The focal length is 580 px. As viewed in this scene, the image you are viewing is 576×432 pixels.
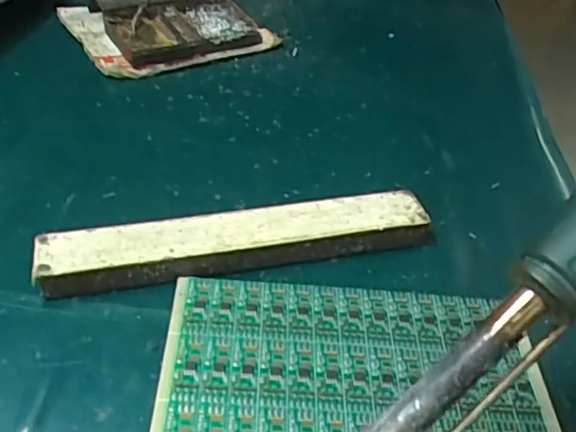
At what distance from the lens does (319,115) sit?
0.42 m

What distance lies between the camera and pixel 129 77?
42.8cm

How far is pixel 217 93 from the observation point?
42.8 cm

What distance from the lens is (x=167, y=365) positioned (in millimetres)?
248

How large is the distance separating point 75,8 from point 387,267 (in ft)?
1.15

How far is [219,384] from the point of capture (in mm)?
244

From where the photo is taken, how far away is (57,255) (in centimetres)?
27.0

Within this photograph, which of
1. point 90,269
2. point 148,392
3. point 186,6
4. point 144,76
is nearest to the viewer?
point 148,392

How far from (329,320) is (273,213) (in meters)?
0.07

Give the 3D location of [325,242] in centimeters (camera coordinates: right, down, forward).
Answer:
(2.0, 1.4, 30.3)

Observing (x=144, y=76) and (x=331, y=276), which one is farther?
(x=144, y=76)

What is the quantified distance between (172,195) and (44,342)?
11.4 cm

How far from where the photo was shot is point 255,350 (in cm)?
25.7

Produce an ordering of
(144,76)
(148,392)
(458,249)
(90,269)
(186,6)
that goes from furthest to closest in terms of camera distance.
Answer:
(186,6), (144,76), (458,249), (90,269), (148,392)

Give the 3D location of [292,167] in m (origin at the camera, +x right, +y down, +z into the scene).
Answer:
(0.003, -0.031, 0.368)

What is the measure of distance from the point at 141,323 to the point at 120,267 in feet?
0.09

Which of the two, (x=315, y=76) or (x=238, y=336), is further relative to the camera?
(x=315, y=76)

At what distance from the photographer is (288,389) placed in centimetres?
24.5

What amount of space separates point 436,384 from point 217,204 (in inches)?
7.17

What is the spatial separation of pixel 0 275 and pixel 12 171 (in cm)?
8.3

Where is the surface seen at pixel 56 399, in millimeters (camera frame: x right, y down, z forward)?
(-95, 75, 237)

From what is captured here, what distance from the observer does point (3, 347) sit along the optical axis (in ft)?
0.82

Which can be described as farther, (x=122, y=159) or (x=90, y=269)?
(x=122, y=159)
